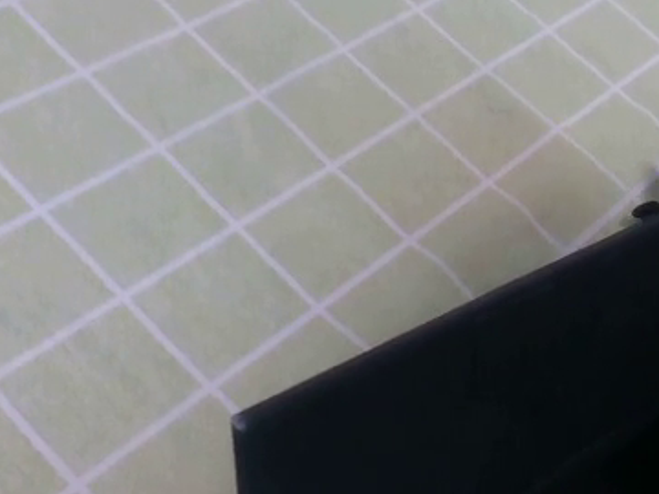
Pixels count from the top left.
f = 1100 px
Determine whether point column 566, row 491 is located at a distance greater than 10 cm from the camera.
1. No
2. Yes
2
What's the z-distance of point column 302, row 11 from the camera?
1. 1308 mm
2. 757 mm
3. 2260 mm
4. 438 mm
4
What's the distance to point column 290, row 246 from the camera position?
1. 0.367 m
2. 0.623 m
1
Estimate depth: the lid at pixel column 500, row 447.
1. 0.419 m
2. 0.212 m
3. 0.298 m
3
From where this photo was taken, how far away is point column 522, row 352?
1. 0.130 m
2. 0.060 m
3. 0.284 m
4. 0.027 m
3
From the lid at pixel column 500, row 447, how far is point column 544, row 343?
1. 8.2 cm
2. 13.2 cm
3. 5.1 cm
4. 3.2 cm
4
